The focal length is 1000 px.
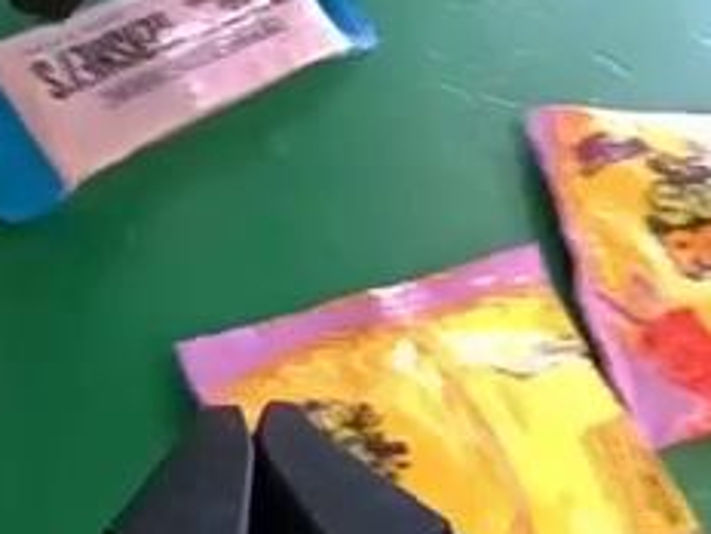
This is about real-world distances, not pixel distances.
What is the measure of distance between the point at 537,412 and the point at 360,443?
0.04m

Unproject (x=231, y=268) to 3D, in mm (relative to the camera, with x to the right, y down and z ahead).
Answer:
(-23, 0, 181)

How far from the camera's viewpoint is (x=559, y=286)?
8.56 inches

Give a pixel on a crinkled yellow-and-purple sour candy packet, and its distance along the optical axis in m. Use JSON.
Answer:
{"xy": [485, 437], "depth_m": 0.183}

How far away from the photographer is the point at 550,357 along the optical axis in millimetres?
200

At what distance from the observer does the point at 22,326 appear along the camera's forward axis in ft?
0.51

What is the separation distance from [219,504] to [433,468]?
0.334ft

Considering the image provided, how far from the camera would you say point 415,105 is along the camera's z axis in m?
0.22

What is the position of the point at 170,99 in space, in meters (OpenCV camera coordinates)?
(-0.034, -0.030, 0.178)

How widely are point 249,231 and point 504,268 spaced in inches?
2.13

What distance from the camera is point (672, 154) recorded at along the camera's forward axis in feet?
0.80

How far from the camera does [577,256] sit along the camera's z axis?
0.721 ft

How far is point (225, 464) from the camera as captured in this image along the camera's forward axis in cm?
8.6

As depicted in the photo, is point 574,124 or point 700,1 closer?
point 574,124

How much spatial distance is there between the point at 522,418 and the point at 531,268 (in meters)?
0.04

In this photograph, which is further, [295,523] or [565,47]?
[565,47]

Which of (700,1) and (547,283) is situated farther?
(700,1)

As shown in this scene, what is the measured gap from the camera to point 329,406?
0.562 feet
